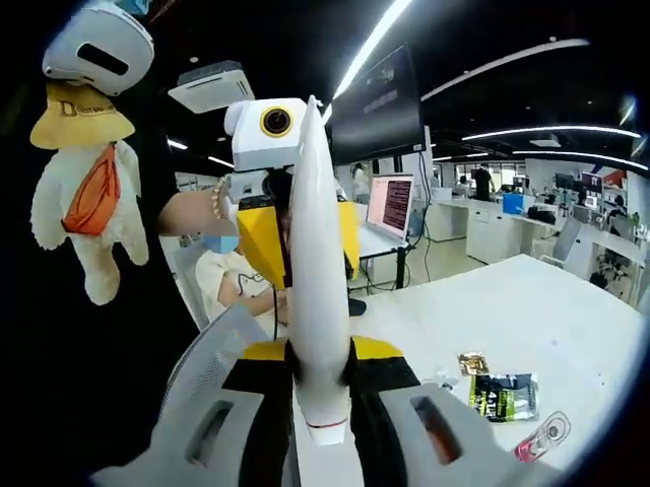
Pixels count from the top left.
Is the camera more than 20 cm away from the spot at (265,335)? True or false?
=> True.
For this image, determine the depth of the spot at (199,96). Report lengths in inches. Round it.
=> 80 in.
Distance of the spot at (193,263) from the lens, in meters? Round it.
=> 0.81 m.
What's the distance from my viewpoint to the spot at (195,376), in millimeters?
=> 205 mm.
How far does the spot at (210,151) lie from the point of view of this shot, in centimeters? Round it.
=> 473 cm.
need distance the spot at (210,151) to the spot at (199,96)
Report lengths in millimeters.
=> 3017 mm.
